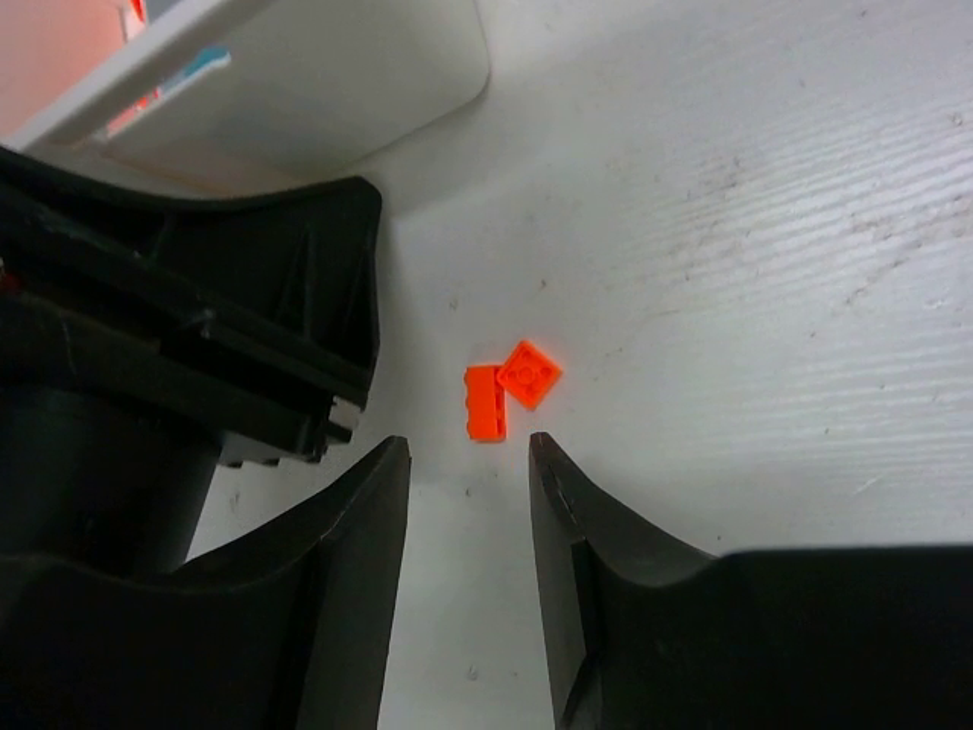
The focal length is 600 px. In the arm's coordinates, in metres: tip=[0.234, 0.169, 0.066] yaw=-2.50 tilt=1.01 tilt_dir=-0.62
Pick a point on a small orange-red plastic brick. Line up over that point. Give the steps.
Small orange-red plastic brick: pixel (528, 373)
Spot straight below the gripper: (538, 438)
Gap right in the picture: about -0.001 m
Gap up in the picture: about 0.020 m
Picture right, in the arm's axes = (cos(yaw), sin(yaw)) = (cos(-2.50), sin(-2.50)) = (-0.801, -0.598)
Picture up, in the arm's axes = (-sin(yaw), cos(yaw)) = (0.598, -0.801)
Move = gap right * picture right + gap up * picture up = -0.001 * (-0.801, -0.598) + 0.020 * (0.598, -0.801) = (0.013, -0.015) m
Goal = tip + move = (0.234, 0.169) + (0.013, -0.015) = (0.247, 0.154) m
Distance to move = sqrt(0.013^2 + (-0.015)^2) = 0.01985 m
Already lined up (within 0.02 m)? 0.01985 < 0.02, so yes
